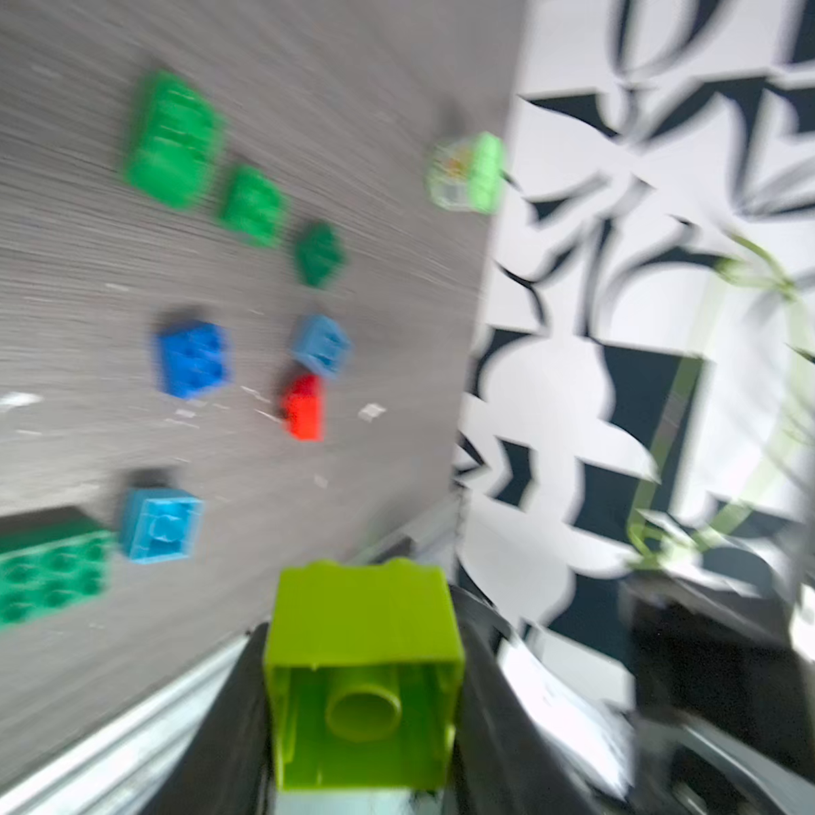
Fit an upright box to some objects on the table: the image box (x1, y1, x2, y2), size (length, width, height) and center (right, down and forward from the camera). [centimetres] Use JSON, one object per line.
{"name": "green toy block", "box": [124, 72, 223, 209], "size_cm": [4.8, 3.5, 2.2], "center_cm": [-11.7, -11.9, 20.7]}
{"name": "blue toy block", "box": [158, 323, 229, 399], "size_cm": [3.5, 3.2, 2.3], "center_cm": [-12.2, -2.7, 24.1]}
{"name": "blue toy block", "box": [120, 488, 203, 564], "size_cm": [3.7, 3.7, 2.3], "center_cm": [-14.1, 5.9, 24.4]}

